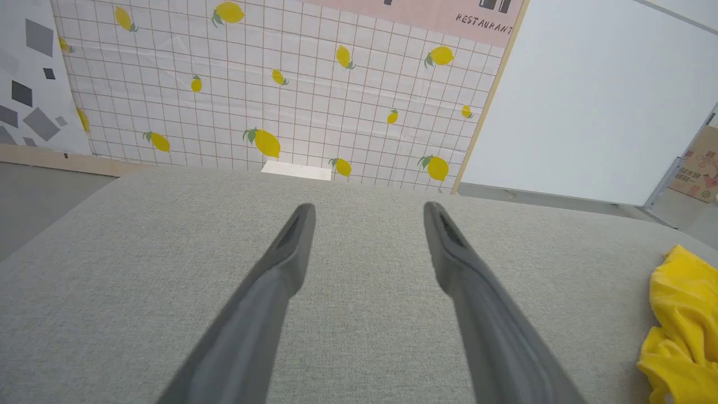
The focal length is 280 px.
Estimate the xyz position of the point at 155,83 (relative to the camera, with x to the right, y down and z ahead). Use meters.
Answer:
(-0.592, -0.317, 0.785)

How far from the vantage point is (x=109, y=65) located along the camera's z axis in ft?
2.456

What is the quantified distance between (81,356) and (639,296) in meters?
0.533

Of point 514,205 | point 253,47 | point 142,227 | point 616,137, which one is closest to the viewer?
point 142,227

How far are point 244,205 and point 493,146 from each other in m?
1.113

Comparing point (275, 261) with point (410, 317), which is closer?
point (275, 261)

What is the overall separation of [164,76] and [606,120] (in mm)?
1660

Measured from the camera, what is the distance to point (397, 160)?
0.964 m

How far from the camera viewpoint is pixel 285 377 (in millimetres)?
178

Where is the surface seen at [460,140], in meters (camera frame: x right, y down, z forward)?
(0.356, -0.175, 0.940)

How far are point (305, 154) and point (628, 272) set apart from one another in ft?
2.717

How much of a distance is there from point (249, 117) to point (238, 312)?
2.916ft

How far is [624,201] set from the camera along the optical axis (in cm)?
136.6

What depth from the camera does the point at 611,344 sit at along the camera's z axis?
0.240 meters

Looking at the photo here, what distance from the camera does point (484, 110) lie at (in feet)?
2.931

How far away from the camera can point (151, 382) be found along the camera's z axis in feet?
0.531

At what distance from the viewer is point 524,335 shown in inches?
2.24

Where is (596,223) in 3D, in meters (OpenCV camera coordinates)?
(0.430, 0.058, 0.477)

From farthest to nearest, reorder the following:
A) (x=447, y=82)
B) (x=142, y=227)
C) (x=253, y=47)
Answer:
(x=447, y=82) > (x=253, y=47) > (x=142, y=227)

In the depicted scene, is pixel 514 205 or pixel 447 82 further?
pixel 447 82

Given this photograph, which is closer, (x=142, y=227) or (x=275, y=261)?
(x=275, y=261)

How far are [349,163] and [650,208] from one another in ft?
5.508

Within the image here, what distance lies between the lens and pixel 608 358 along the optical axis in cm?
22.7
